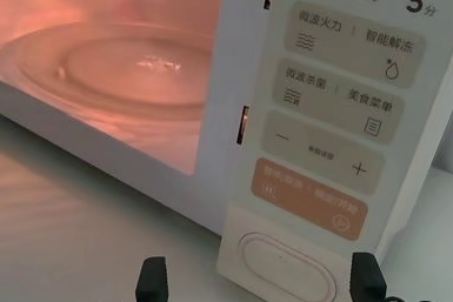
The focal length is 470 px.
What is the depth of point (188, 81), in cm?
44.8
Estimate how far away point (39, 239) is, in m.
0.292
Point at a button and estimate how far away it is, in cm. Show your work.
Location: (275, 262)
Endpoints: (239, 242), (335, 295)
Size in pixels = √((335 - 239)² + (295 - 242)²) = 110 px
True size ≈ 5.7 cm
Depth = focal length × true size / size in pixels = 470 × 5.7 / 110 = 24.4 cm
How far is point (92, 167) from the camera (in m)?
0.378
